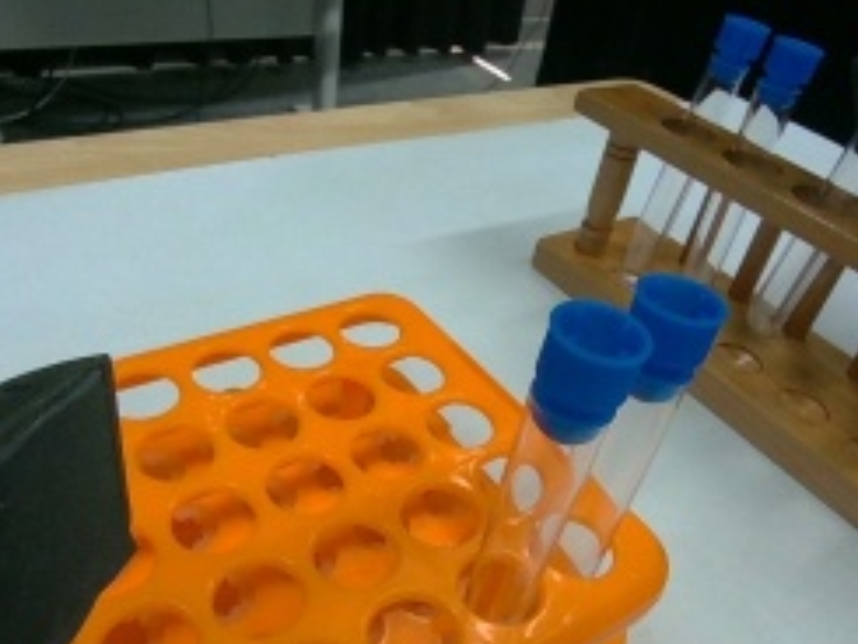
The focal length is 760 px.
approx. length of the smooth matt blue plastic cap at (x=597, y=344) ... 23mm
